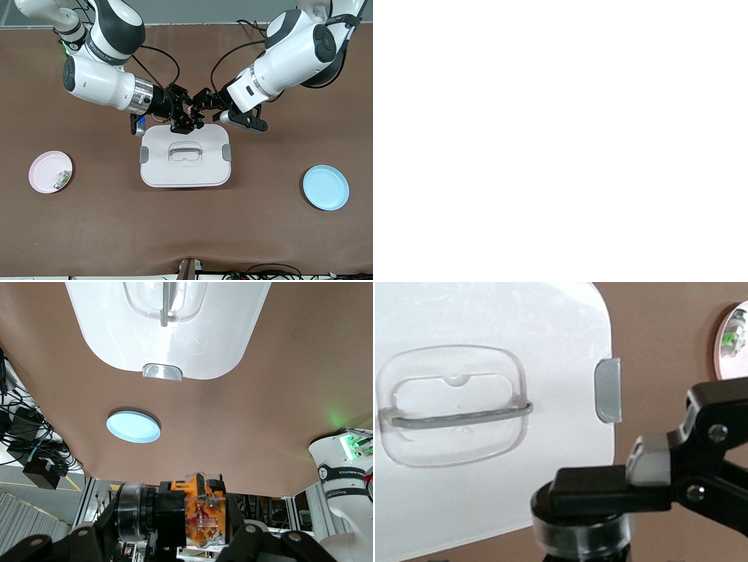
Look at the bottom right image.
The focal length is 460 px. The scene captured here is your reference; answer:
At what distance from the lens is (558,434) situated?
441 millimetres

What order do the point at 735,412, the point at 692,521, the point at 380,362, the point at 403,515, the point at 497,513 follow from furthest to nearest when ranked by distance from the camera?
the point at 692,521, the point at 497,513, the point at 403,515, the point at 380,362, the point at 735,412

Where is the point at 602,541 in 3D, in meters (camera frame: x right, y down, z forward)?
(0.013, 0.037, 0.143)

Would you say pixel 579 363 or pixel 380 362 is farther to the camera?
pixel 579 363

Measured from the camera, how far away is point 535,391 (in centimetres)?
42.1

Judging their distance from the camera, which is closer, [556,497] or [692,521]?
[556,497]

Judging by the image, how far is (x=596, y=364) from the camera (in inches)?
17.80

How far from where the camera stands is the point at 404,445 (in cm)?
36.5

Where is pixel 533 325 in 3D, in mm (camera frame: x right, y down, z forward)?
(-25, -86, 411)

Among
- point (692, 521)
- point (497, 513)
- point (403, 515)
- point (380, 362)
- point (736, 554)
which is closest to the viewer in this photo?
point (380, 362)

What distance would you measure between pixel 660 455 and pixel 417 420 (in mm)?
264

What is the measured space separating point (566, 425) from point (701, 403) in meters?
0.317

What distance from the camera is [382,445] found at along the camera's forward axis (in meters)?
0.356

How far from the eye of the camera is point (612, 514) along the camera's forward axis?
143 mm

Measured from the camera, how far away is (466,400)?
1.272ft

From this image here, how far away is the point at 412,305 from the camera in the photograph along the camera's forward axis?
1.160ft

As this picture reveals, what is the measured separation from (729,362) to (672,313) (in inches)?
5.70

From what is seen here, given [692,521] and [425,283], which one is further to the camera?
[692,521]

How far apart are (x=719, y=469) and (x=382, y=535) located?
0.990 ft

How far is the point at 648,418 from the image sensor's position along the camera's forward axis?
27.29 inches

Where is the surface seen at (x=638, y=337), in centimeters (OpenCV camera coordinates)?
(11.3, -12.3, 66.9)

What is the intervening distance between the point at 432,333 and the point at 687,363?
1.546 feet

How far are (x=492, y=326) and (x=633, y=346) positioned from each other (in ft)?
1.042
